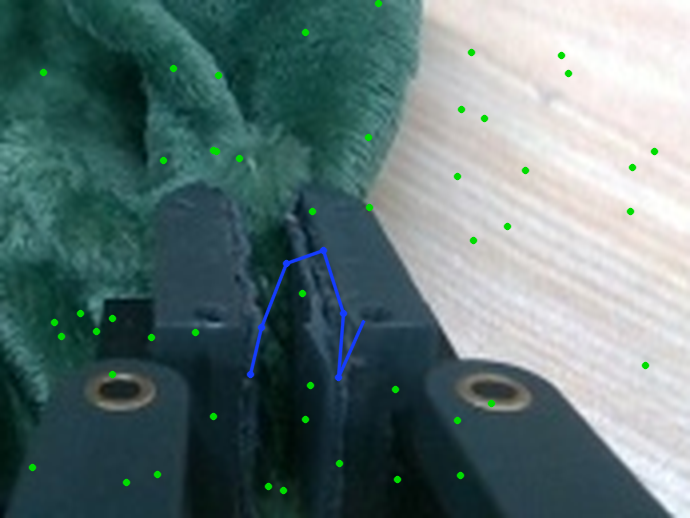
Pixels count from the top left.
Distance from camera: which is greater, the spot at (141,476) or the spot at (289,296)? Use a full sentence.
Between the spot at (141,476) and the spot at (289,296), the one lying at greater depth is the spot at (289,296).
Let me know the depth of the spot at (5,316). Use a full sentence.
The spot at (5,316) is at a depth of 104 mm.
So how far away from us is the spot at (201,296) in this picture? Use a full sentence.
The range from the camera to the spot at (201,296) is 79 mm.
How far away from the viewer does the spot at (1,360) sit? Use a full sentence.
Measured from the camera, the spot at (1,360) is 104 mm away.
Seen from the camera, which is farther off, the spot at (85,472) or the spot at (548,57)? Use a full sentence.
Comparing the spot at (85,472) with the spot at (548,57), the object at greater depth is the spot at (548,57).
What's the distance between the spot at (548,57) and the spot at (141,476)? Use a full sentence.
The estimated distance from the spot at (141,476) to the spot at (548,57) is 141 mm.
